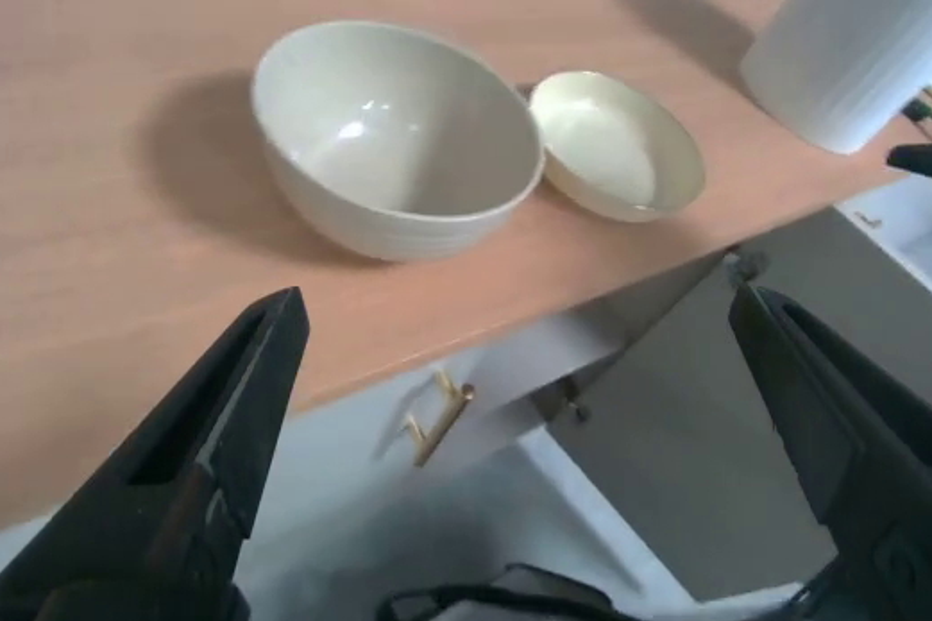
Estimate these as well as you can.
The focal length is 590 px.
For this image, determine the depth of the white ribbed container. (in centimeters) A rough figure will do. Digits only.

50

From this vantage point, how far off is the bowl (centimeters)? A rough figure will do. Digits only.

35

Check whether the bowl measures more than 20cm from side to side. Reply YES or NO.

NO

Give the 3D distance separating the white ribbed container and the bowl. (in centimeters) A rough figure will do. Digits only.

42

